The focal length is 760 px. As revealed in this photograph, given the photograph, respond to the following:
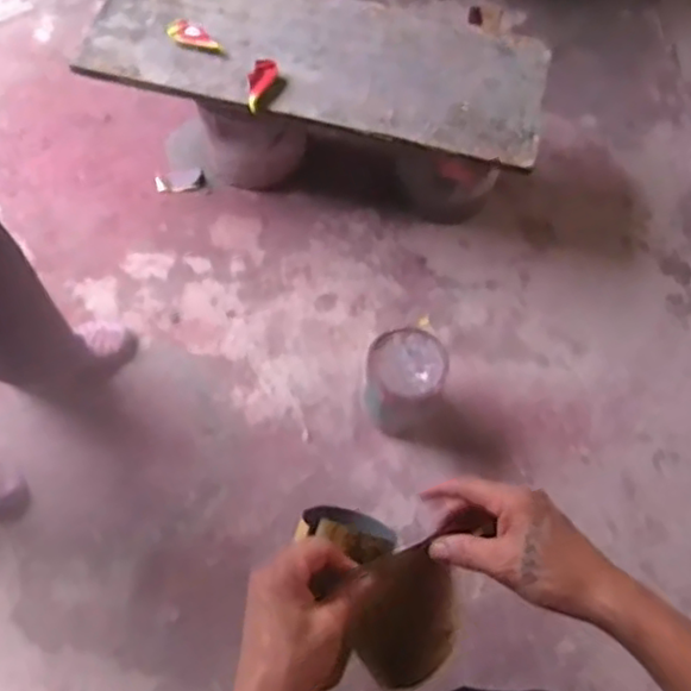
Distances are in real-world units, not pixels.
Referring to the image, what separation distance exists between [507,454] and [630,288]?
0.548 m

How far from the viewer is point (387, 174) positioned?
1878 millimetres

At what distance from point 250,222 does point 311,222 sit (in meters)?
0.149

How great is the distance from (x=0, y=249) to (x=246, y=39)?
78.6 centimetres

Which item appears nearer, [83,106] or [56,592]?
[56,592]

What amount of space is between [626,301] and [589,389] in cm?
25.5

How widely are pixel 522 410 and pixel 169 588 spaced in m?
0.799

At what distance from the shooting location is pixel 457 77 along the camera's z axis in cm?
159.2

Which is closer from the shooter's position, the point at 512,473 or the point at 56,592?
the point at 56,592

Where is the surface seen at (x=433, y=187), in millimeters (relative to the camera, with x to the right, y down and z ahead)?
(215, -387, 1863)

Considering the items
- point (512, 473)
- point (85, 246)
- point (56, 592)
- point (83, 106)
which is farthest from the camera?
point (83, 106)

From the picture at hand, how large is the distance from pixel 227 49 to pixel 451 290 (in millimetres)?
734

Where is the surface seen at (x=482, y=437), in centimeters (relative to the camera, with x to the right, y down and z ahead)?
(28.9, 19.3, 162.0)

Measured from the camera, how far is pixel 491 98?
5.382ft

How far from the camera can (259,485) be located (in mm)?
1533

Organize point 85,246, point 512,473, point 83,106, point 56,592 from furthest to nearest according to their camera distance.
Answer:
point 83,106 > point 85,246 > point 512,473 > point 56,592

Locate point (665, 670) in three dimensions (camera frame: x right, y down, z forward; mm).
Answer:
(205, 208, 496)

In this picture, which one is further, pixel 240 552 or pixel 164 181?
pixel 164 181

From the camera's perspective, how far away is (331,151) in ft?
6.141

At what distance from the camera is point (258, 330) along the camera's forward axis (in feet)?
5.793

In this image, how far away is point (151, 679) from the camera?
1.399m

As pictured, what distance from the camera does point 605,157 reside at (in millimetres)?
2024

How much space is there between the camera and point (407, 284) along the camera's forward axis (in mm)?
1795
